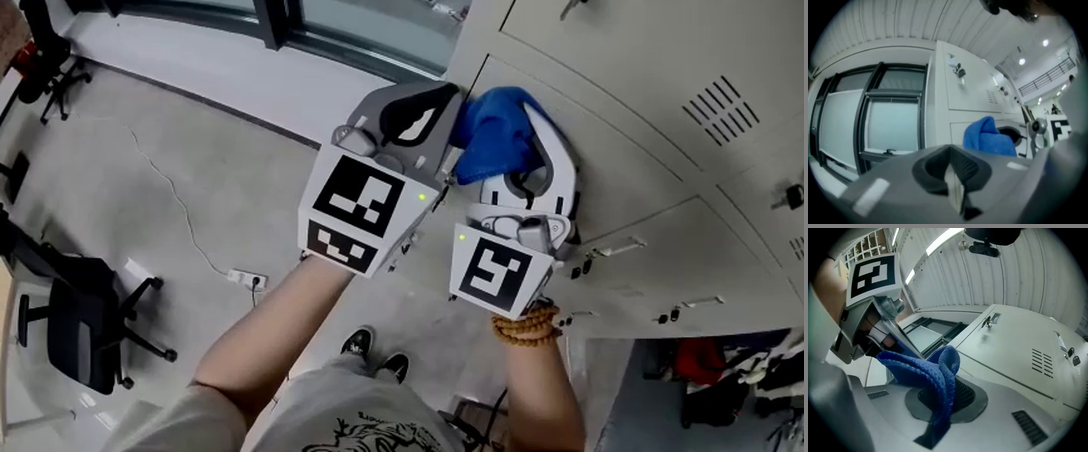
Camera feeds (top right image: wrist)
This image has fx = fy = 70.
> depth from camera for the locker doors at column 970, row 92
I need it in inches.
~7.9 inches
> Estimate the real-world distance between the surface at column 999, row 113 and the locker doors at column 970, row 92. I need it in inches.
~6.6 inches
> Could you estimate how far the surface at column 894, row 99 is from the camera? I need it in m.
~0.728 meters
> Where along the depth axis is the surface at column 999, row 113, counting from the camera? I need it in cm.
~23.9 centimeters
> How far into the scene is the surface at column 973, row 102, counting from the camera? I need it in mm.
~192 millimeters
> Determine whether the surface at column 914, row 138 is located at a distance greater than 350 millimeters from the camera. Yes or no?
yes
